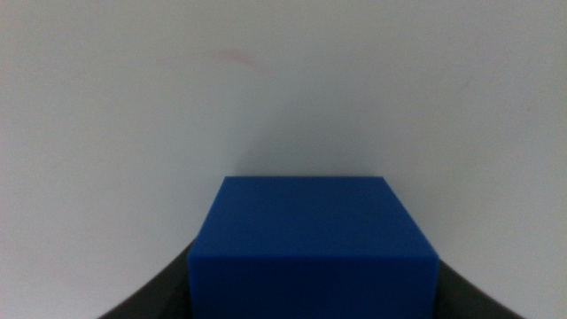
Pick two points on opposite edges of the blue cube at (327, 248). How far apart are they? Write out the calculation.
Actual size ~ 5.2 cm
Opposite edges: (191, 248), (432, 248)
Size in pixels = 432 - 191 = 241 px
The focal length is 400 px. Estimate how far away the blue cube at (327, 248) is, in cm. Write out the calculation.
Distance = focal length * actual size / size in pixels = 400 * 5.2 / 241 = 8.6 cm
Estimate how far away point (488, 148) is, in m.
0.12
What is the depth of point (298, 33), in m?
0.11
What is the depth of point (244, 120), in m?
0.12
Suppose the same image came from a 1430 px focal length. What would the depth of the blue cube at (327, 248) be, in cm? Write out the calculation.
Distance = focal length * actual size / size in pixels = 1430 * 5.2 / 241 = 30.9 cm
